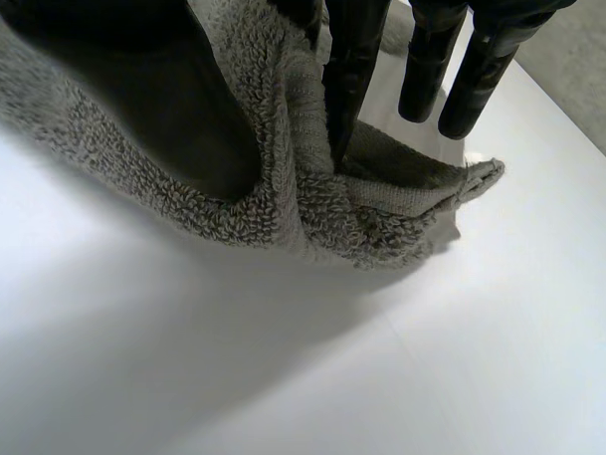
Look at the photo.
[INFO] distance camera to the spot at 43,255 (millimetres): 260
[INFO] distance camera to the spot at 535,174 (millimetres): 466
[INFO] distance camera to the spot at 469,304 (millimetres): 354
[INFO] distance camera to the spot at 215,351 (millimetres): 272
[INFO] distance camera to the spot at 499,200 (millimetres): 424
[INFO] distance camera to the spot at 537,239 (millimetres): 418
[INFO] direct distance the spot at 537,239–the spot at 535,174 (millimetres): 95
